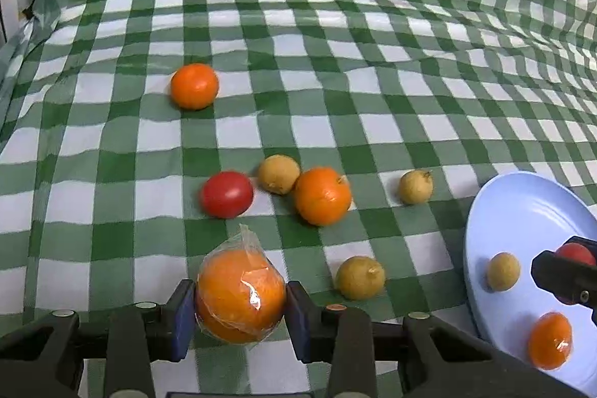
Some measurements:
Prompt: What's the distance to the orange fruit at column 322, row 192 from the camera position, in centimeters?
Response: About 23.9 cm from the camera.

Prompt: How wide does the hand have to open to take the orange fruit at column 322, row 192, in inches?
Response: 1.5 in wide.

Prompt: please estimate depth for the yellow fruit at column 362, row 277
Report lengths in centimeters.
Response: Estimated at 21.0 cm.

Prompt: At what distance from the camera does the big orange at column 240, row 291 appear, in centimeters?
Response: Depth: 13.4 cm.

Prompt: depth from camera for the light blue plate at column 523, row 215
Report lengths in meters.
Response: Roughly 0.261 m.

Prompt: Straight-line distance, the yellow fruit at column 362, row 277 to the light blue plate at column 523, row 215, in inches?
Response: My estimate is 7.2 in.

